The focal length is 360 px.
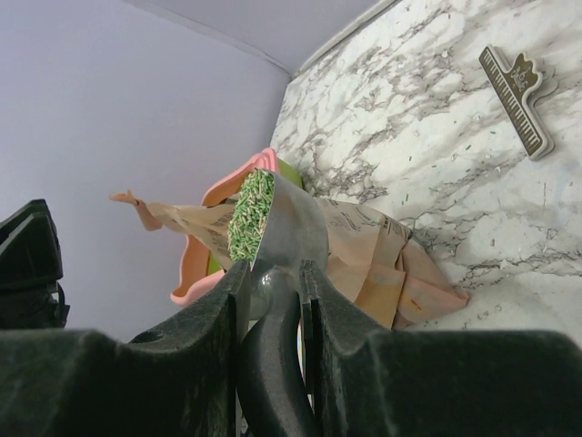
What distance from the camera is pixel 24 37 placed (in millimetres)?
770

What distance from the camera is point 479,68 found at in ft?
1.267

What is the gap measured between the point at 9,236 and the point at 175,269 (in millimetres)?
581

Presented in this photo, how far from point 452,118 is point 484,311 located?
0.216m

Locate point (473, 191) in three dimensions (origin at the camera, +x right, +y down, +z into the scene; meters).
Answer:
(0.178, -0.028, 0.351)

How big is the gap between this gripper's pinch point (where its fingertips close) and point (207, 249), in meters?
0.762

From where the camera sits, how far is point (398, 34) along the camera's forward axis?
0.552m

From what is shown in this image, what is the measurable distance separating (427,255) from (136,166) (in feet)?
2.442

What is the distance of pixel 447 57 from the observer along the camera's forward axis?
436 mm

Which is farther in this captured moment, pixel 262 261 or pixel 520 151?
pixel 520 151

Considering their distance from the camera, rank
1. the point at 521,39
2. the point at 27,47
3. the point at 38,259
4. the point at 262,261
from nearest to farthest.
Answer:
the point at 262,261 < the point at 521,39 < the point at 38,259 < the point at 27,47

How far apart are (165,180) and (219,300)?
2.862 feet

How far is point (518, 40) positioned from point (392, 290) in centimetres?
27.8

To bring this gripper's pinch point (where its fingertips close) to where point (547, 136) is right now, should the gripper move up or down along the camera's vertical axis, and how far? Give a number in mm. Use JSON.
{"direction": "up", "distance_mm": 88}

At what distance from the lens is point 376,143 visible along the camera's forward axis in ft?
1.717

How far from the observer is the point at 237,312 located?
0.088 metres

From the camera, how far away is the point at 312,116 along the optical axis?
0.772 m

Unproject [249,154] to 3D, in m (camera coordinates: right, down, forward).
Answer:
(-0.119, -0.182, 0.992)

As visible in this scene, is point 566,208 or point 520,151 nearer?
point 566,208

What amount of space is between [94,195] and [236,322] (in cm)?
89.3

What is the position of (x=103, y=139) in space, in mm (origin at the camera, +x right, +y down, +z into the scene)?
(-450, -191, 843)

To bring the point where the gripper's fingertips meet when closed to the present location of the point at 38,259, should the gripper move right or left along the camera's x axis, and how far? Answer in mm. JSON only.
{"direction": "left", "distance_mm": 268}

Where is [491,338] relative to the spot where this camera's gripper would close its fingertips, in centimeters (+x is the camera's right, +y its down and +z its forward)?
(2.6, -0.7, -11.5)

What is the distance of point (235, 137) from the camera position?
0.971 metres

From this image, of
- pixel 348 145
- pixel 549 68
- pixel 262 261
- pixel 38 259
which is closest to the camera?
pixel 262 261

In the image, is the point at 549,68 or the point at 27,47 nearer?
the point at 549,68

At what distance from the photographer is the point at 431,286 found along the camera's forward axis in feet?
1.057
